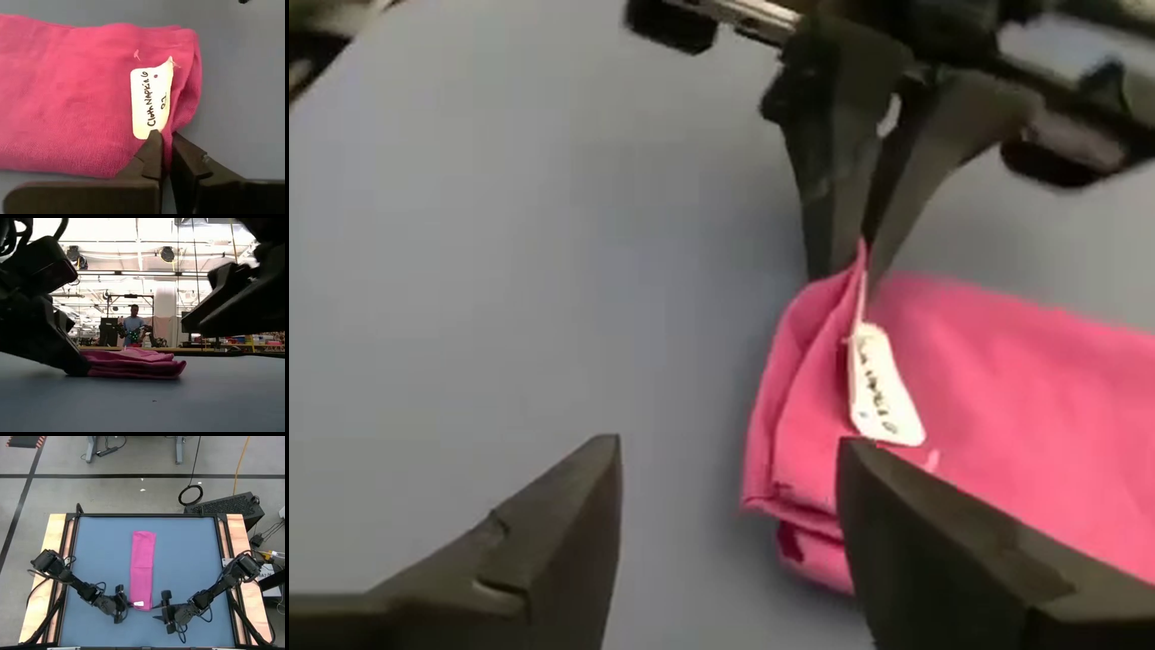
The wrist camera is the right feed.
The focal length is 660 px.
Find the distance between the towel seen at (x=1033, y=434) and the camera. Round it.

19 centimeters.

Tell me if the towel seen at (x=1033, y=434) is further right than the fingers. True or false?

True.

